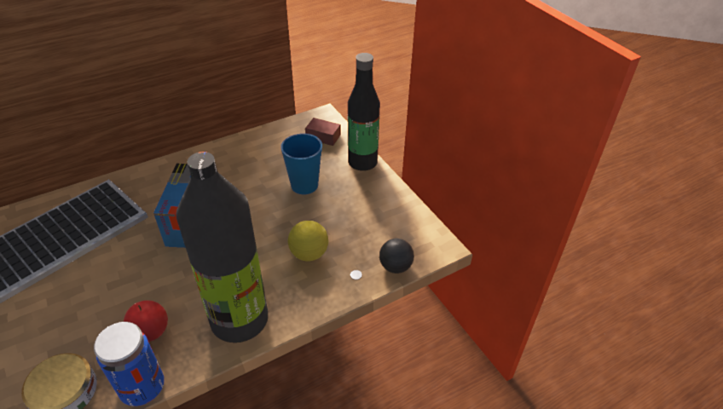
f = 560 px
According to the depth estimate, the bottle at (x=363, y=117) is 101.4 centimetres from the camera.
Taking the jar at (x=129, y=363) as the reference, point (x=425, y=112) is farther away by 66.5 centimetres.
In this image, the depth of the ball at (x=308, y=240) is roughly 89.2 centimetres.
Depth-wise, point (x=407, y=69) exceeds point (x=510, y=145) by 144.5 centimetres.
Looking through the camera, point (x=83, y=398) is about 73.9 centimetres away.
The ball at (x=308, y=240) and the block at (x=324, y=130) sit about 32.9 centimetres from each other.
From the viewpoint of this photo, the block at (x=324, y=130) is 114.7 centimetres away.
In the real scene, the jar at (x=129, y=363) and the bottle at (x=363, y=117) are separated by 55.9 centimetres, point to point.
